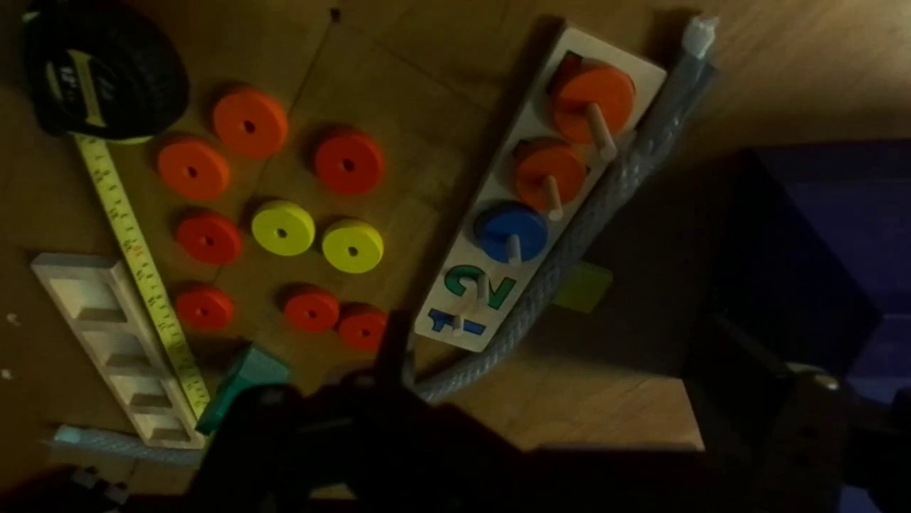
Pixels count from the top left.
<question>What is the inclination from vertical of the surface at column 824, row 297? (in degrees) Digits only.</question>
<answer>2</answer>
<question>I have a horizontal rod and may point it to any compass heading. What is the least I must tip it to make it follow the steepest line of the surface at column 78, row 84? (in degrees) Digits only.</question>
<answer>5</answer>
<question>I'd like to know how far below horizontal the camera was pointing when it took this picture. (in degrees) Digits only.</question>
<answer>50</answer>
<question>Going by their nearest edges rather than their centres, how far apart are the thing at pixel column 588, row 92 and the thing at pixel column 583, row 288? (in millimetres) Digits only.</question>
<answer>21</answer>
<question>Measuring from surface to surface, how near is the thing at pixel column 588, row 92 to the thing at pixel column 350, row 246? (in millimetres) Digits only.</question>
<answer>36</answer>
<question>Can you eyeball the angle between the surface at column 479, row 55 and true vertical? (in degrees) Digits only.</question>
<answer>90</answer>
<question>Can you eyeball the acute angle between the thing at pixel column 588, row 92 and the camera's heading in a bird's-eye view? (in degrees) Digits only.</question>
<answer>18</answer>
